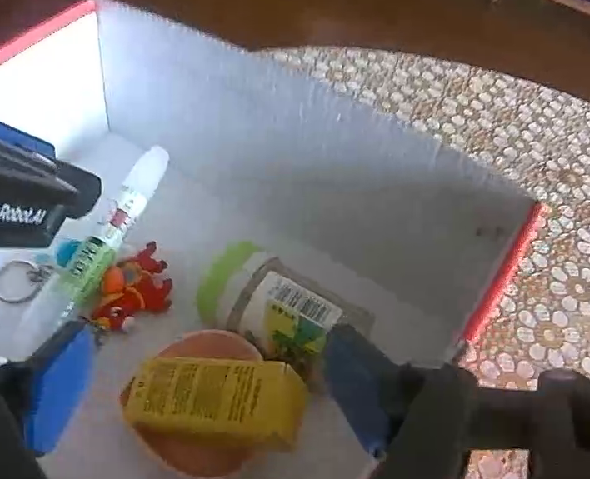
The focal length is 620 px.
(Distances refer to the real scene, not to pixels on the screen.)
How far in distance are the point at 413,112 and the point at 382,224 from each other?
177 mm

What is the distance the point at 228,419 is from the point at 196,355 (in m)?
0.052

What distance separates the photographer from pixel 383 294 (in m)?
0.346

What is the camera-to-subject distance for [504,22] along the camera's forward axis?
1563mm

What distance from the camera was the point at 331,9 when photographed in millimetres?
1527

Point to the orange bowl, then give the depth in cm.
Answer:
[200,456], 25.6 cm

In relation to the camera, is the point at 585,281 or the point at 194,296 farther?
the point at 585,281

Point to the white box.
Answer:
(308,156)

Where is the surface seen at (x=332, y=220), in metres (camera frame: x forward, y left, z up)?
(0.339, -0.021, 0.010)

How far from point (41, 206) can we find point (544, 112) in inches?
17.61

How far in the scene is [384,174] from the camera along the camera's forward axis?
301 millimetres

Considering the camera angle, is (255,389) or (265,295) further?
(265,295)

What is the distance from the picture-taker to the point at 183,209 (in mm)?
377

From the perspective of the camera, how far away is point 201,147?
36.8cm

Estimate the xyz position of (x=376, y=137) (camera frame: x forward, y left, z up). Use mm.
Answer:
(291, -39, 48)

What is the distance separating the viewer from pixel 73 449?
273 millimetres

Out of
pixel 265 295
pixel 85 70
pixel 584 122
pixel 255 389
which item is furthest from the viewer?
pixel 584 122

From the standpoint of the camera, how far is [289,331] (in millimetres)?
283

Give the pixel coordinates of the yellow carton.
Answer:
[216, 401]

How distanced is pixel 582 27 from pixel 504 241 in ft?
5.293
